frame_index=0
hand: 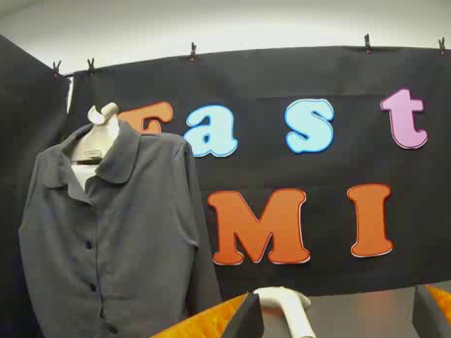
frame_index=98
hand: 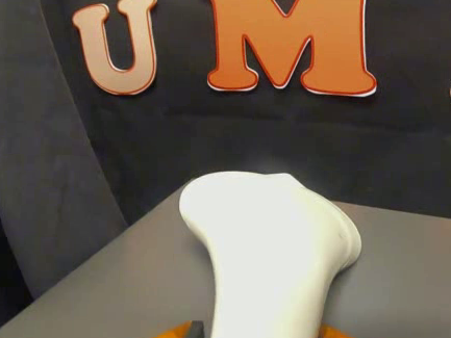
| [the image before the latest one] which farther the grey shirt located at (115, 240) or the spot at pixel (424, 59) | The spot at pixel (424, 59) |
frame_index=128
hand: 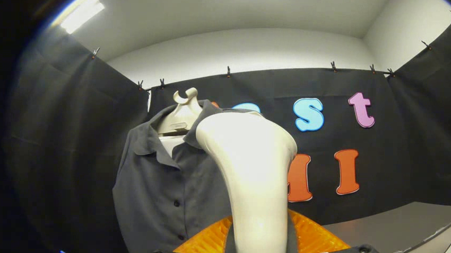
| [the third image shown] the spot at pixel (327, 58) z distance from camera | 1.9 metres |
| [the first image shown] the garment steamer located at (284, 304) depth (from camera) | 0.5 metres |
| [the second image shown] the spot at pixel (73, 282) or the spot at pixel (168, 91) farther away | The spot at pixel (168, 91) |
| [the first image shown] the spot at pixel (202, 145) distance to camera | 1.3 metres |
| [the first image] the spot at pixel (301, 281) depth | 1.1 metres |
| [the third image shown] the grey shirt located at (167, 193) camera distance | 0.4 metres |
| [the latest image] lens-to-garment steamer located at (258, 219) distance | 0.1 metres |
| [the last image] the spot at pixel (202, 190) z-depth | 0.3 metres |
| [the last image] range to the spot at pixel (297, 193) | 0.9 metres |
